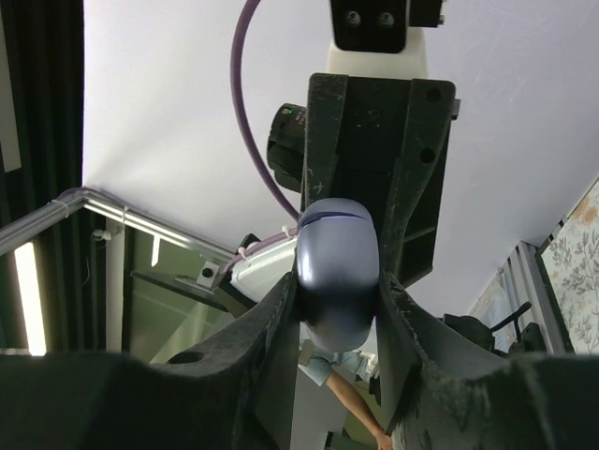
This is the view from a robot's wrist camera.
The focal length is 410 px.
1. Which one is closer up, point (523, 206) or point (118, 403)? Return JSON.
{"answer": "point (118, 403)"}
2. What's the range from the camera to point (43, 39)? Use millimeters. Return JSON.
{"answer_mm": 2098}
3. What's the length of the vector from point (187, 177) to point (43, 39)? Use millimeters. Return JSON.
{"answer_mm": 1765}
